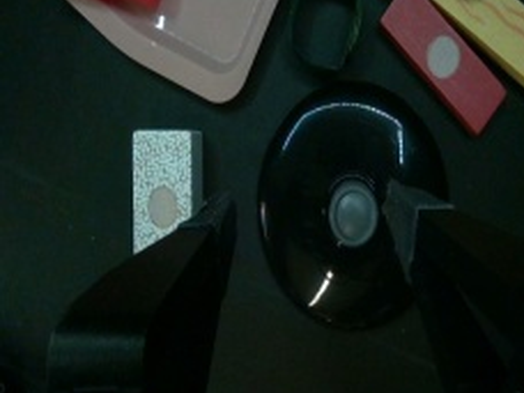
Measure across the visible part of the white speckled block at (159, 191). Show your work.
True span ≈ 3.9 cm
Opposite edges: (134, 191), (201, 191)
Span in pixels = 201 - 134 = 67 px
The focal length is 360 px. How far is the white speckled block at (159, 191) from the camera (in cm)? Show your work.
Depth = focal length × true span / span in pixels = 360 × 3.9 / 67 = 21.0 cm
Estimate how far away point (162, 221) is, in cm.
21.0
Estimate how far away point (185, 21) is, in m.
0.22
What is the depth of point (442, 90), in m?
0.20
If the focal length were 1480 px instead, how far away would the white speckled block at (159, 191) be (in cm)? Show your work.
Depth = focal length × true span / span in pixels = 1480 × 3.9 / 67 = 86.1 cm
